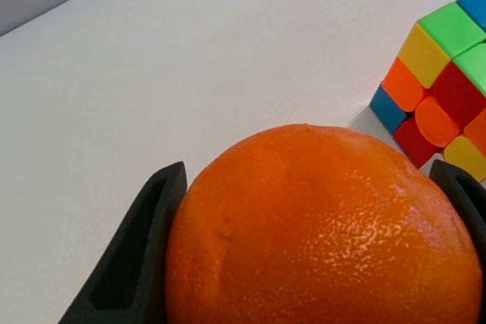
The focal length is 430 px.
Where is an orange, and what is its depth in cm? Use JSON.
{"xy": [323, 288], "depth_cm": 6.9}
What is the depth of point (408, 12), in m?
0.219
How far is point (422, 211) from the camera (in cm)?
7.8
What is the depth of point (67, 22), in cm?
19.7
